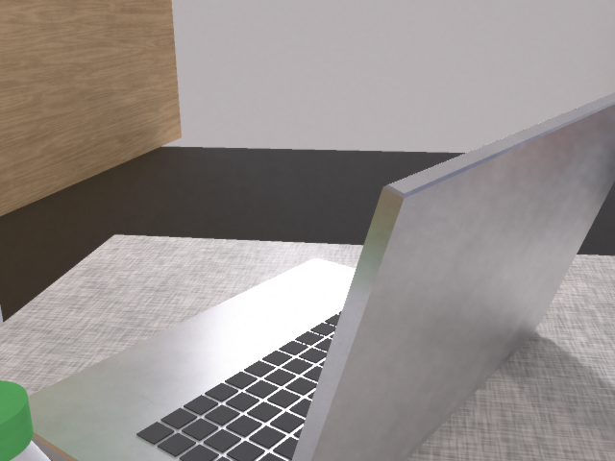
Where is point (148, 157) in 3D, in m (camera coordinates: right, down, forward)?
(-1.054, -0.487, 4.661)

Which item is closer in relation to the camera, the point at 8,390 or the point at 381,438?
the point at 8,390

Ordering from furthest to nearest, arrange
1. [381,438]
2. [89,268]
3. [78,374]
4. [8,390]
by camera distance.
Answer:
[89,268], [78,374], [381,438], [8,390]

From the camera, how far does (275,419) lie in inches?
17.25

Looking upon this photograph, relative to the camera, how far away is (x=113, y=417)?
1.458ft

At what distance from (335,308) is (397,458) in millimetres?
203

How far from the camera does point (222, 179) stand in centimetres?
409.2

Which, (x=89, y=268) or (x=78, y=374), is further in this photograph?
(x=89, y=268)

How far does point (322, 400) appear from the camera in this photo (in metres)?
0.262

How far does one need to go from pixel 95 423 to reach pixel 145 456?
51mm

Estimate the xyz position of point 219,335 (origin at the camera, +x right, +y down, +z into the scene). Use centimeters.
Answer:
(-6.8, 8.2, 54.7)

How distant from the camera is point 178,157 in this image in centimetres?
464.9

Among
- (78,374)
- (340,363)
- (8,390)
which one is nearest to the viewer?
(8,390)

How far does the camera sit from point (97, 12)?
4.111m

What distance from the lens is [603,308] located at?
0.610 m

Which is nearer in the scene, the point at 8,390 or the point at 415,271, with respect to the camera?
the point at 8,390

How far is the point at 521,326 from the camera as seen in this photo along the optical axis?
504mm

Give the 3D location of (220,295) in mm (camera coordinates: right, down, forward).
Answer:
(-80, 60, 648)

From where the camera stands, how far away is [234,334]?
548mm

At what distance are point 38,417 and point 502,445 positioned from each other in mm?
290

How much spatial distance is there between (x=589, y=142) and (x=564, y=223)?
73 millimetres

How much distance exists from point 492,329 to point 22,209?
351.1 cm

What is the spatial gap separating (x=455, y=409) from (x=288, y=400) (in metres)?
0.110
